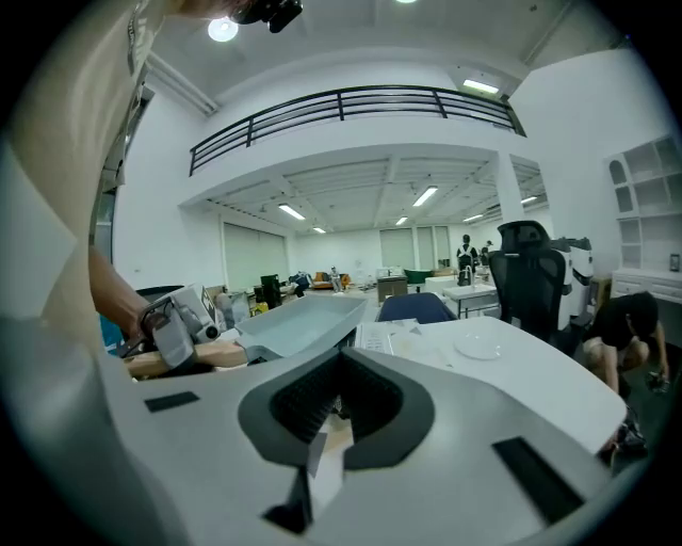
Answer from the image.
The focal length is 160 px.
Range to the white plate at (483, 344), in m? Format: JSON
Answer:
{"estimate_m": 0.36}
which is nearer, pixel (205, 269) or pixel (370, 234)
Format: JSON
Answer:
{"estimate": "pixel (205, 269)"}
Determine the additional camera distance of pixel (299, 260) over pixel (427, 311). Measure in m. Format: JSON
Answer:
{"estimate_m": 5.91}
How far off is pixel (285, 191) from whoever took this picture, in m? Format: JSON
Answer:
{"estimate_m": 2.78}
